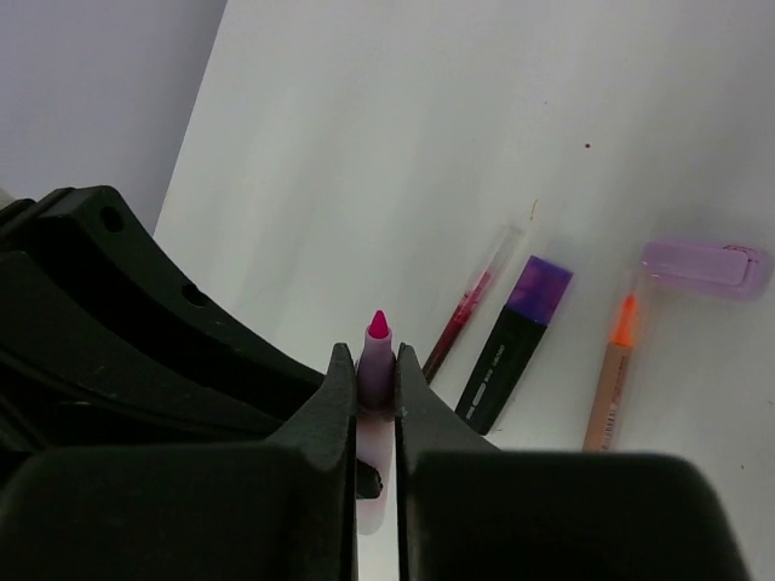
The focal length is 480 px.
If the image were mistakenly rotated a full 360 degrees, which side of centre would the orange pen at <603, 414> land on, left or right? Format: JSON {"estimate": "right"}
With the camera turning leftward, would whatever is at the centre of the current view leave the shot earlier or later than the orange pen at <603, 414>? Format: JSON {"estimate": "later"}
